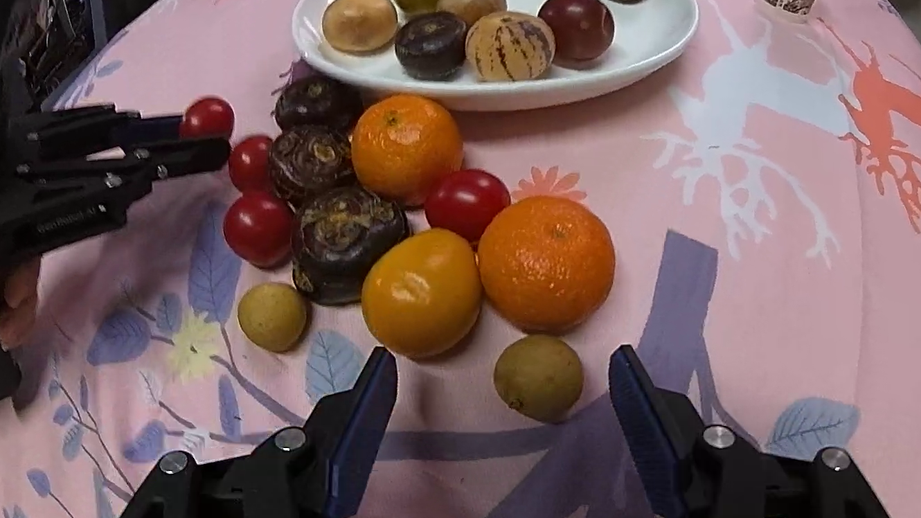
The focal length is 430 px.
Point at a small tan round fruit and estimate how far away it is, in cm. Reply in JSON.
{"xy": [539, 374], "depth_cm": 11.8}
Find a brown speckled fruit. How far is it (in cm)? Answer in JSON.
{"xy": [509, 46], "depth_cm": 17.4}
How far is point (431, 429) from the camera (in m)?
0.132
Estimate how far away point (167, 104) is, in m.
0.233
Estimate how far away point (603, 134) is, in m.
0.195
